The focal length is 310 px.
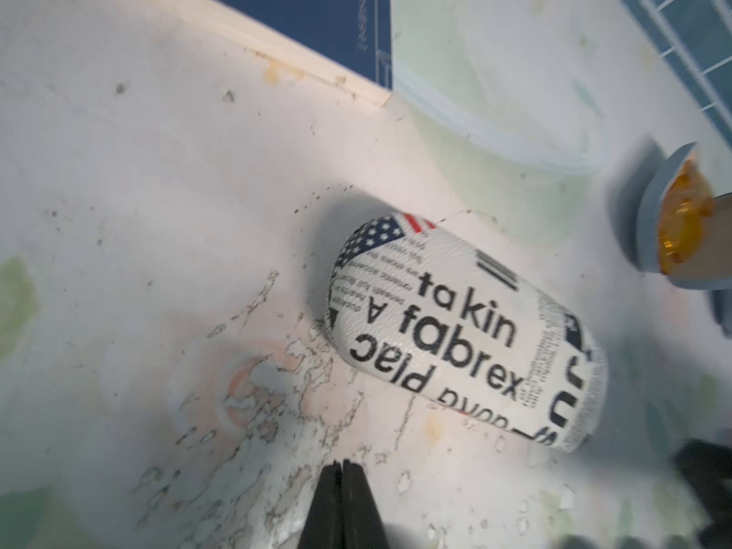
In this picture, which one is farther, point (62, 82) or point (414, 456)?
point (414, 456)

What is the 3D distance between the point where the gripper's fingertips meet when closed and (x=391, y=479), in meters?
0.049

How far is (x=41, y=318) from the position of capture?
0.081 metres

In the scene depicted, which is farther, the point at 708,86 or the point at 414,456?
the point at 708,86

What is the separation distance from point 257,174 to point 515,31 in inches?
9.46

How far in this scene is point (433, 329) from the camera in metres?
0.114

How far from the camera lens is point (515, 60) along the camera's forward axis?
243 mm

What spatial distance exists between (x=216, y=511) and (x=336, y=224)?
10.9cm

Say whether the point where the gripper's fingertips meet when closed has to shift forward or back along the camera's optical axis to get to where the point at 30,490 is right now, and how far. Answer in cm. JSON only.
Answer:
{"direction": "back", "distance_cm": 1.9}

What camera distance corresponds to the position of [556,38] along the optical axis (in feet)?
0.933

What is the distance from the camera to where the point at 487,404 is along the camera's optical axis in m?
0.125

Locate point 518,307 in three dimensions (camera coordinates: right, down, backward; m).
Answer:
(0.062, 0.013, -0.132)

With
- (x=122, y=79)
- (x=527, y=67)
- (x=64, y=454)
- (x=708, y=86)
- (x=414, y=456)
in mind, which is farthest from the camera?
(x=708, y=86)

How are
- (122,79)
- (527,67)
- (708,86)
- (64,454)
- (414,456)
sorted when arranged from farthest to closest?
(708,86) > (527,67) > (414,456) > (122,79) > (64,454)

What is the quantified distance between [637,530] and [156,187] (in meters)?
0.342

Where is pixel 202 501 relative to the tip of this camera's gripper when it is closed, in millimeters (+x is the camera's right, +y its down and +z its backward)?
(-46, 14, -1)

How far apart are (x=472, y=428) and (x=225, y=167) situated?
6.36 inches

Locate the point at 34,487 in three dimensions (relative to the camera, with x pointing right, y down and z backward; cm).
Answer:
(-9.1, 5.5, -7.3)

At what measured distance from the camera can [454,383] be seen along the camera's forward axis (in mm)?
119

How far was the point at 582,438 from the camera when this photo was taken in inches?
6.23

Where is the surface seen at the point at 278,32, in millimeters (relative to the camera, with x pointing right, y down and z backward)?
(-36, -92, -128)

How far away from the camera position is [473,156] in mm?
198

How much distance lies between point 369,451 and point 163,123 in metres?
0.142

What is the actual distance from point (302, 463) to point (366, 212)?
103 millimetres

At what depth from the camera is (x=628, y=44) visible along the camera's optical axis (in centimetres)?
37.7

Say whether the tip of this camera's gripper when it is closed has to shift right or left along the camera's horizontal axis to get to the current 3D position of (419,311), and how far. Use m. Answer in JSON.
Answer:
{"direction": "right", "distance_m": 0.027}

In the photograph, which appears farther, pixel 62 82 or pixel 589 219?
pixel 589 219
